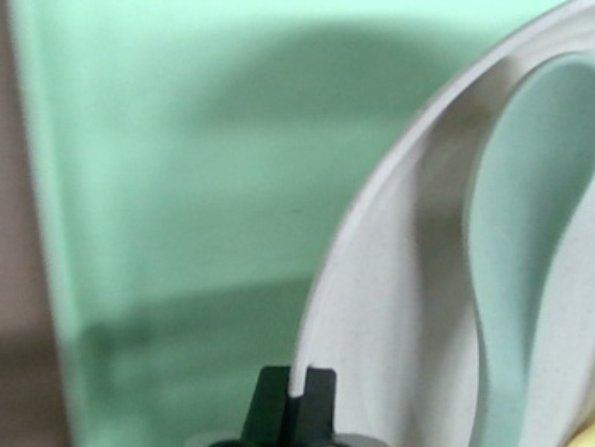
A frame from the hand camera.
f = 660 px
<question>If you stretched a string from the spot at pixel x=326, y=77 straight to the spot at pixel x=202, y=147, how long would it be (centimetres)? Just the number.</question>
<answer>4.4</answer>
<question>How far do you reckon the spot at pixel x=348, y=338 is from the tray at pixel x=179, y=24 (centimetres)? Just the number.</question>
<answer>9.8</answer>
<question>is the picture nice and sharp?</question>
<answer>not really, it's a bit soft and blurry.</answer>
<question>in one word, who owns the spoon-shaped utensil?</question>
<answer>unknown</answer>
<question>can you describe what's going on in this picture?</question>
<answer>a pale, round dish sits on a mint green surface, with a light green spoon-shaped utensil resting in it. the dark tips of a gripper are at the dish's rim near the bottom, and a bit of something yellow peeks in at the lower right corner. there's a strip of brownish surface along the left edge.</answer>
